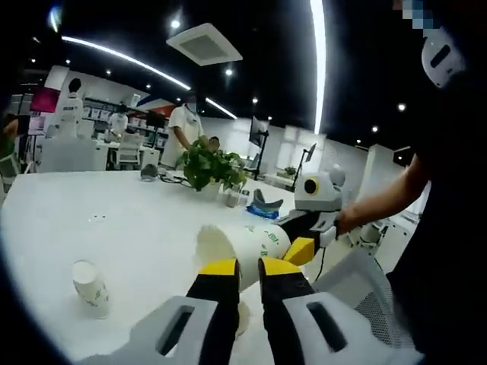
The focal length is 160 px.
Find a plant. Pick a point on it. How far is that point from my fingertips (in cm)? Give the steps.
Where the fingertips would meet: at (243, 244), depth ≈ 12.4 cm
Plant: at (205, 165), depth ≈ 74.6 cm
Forward = object depth - fingertip depth = 74.6 - 12.4 = 62.2 cm
Right of the fingertips ≈ -19.4 cm
Down from the fingertips ≈ -13.0 cm
Straight-line distance = √(forward² + right² + down²) = √(62.2² + (-19.4)² + (-13.0)²) = 66.4 cm
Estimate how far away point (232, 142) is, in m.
6.14
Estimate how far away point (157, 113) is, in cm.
336.6
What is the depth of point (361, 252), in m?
0.27
